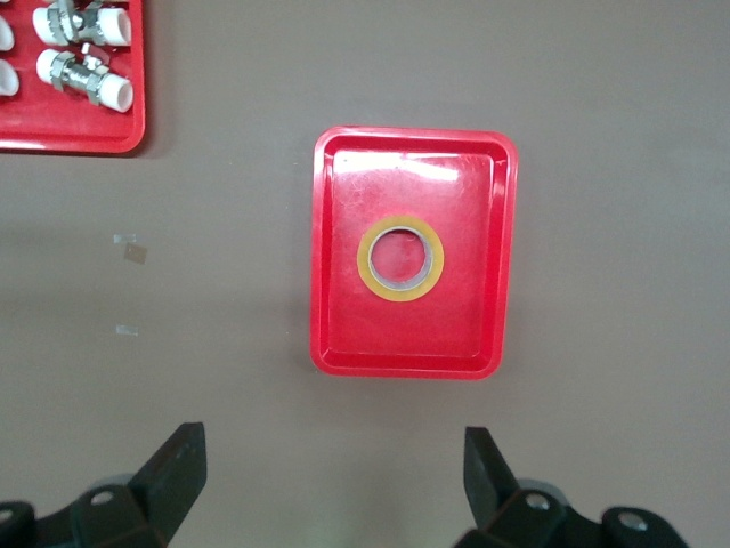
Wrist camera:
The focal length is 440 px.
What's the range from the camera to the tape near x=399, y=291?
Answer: 601 mm
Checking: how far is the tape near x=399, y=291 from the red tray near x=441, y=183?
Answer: 158 mm
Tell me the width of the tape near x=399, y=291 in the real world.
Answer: 117 mm
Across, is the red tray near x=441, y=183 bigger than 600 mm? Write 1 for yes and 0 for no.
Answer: 0
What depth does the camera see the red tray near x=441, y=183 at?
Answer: 598 mm
